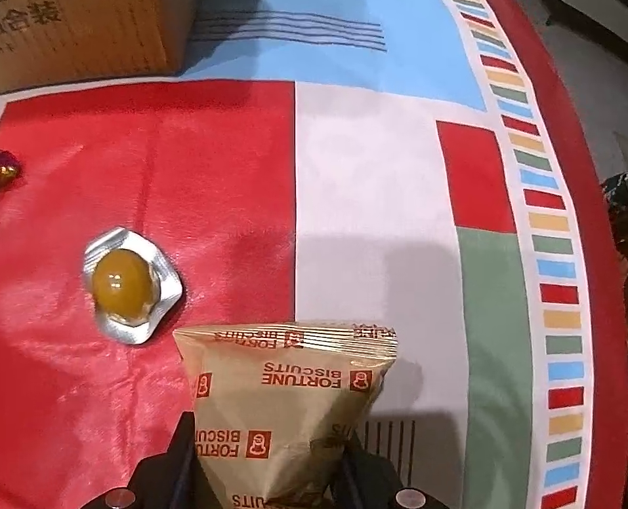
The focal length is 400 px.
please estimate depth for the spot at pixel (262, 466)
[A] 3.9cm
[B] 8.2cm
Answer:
[B] 8.2cm
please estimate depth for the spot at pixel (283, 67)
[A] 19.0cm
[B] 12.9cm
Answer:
[A] 19.0cm
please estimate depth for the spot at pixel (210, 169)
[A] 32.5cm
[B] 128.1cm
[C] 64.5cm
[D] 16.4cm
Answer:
[D] 16.4cm
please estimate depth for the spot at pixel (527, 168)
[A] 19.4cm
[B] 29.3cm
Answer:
[A] 19.4cm
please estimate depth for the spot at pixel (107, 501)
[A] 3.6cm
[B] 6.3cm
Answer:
[B] 6.3cm
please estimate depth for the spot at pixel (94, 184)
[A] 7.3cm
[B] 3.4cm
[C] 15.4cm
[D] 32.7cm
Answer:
[C] 15.4cm
